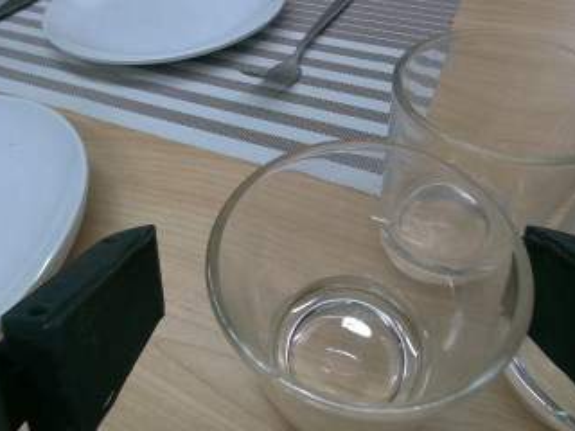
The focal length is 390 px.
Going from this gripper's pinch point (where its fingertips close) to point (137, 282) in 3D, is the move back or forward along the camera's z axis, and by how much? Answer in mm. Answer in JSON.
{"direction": "back", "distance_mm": 33}

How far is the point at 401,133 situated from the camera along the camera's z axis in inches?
4.94

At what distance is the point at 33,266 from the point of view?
16.9 centimetres

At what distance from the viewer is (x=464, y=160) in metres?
0.104

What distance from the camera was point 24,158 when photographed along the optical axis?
0.227 m

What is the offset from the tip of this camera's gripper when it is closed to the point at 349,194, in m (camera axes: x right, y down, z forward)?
(0.006, -0.015, 0.009)

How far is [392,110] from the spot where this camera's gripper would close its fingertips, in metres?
0.056

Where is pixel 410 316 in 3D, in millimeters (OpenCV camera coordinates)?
(46, 38, 143)

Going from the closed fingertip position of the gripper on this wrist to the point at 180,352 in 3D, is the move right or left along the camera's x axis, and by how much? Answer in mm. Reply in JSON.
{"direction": "left", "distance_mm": 58}

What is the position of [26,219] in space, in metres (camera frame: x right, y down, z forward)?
(-0.134, 0.002, 0.204)

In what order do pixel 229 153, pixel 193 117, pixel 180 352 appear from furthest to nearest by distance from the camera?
pixel 193 117, pixel 229 153, pixel 180 352

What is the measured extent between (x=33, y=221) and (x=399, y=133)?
185mm

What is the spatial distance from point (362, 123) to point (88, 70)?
0.214 m

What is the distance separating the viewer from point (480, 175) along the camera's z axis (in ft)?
0.344

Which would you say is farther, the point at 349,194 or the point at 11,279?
the point at 11,279

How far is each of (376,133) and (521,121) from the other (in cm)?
9.1

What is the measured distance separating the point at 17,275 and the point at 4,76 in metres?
0.205

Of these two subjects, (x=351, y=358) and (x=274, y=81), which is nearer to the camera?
(x=351, y=358)

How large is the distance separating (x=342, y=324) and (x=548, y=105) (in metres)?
0.119

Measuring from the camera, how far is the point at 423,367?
13.1cm

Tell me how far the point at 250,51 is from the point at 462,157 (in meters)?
0.244

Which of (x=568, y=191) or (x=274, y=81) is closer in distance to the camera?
(x=568, y=191)

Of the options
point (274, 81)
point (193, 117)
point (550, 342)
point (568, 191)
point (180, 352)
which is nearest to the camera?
point (550, 342)

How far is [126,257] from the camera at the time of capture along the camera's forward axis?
2.96 inches

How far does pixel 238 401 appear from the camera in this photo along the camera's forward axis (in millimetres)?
151

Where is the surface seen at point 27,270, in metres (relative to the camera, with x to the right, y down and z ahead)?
(-0.110, 0.023, 0.168)

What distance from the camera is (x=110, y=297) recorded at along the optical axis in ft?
0.228
